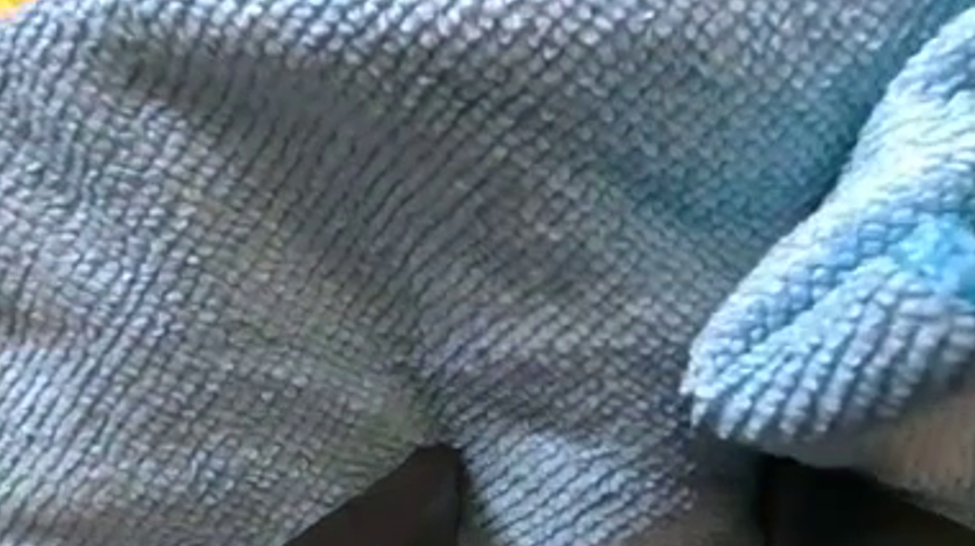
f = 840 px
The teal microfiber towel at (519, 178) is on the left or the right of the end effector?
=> left
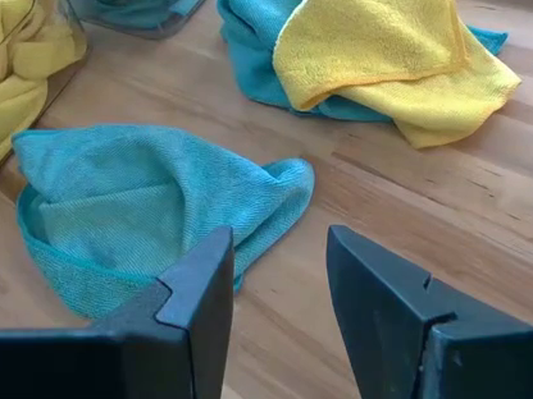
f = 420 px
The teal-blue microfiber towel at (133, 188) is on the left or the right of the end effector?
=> left
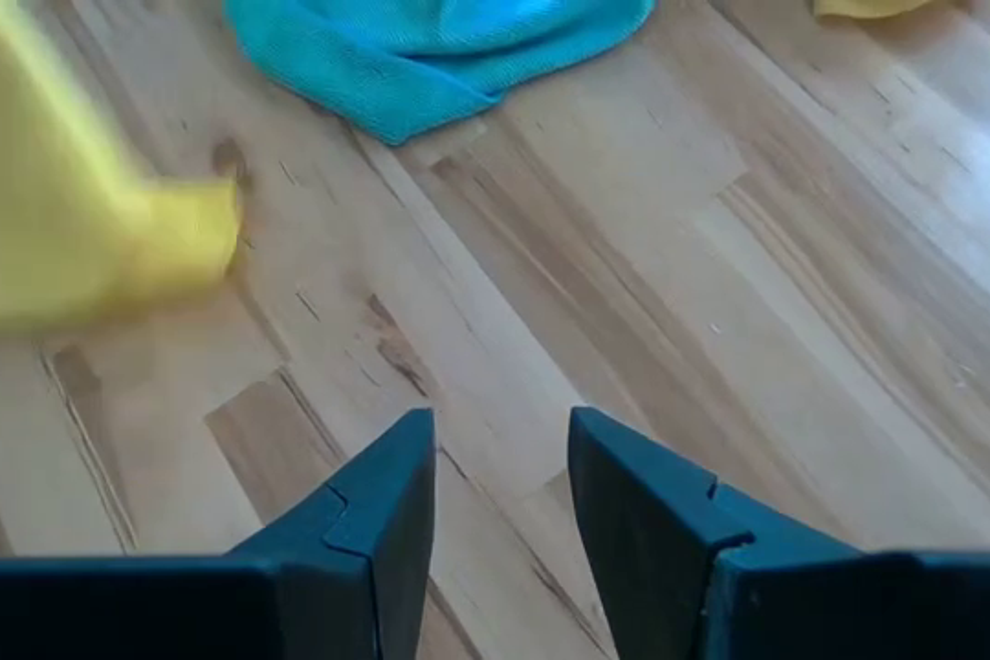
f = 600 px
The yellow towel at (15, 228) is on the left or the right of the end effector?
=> left
